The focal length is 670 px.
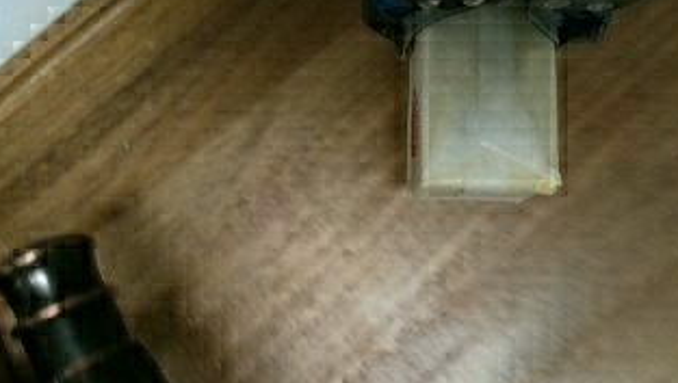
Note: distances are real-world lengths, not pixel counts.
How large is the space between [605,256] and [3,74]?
20.6 centimetres

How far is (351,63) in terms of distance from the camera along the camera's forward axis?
8.65 inches

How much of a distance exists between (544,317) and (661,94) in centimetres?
8.0

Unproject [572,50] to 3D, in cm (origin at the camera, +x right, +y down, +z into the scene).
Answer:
(7.5, -4.5, 21.5)

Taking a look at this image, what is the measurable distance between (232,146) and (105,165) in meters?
0.043

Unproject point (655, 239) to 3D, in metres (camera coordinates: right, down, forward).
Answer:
(0.097, 0.015, 0.206)

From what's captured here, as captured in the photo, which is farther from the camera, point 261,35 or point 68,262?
point 261,35

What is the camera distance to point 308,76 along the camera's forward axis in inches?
8.68

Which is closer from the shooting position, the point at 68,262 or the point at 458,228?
the point at 68,262

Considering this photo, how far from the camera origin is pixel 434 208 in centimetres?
21.2

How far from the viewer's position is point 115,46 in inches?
8.92

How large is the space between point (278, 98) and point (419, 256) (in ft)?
0.227

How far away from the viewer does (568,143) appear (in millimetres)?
212

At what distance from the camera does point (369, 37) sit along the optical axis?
0.220 metres

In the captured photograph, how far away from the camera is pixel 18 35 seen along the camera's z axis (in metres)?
0.243

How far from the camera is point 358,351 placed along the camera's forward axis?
0.687ft

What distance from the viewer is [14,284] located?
150mm

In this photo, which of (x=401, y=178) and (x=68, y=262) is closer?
(x=68, y=262)

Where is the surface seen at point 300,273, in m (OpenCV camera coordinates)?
(-0.012, 0.026, 0.214)

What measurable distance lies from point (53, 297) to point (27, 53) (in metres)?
0.115

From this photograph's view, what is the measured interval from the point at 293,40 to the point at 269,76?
15mm
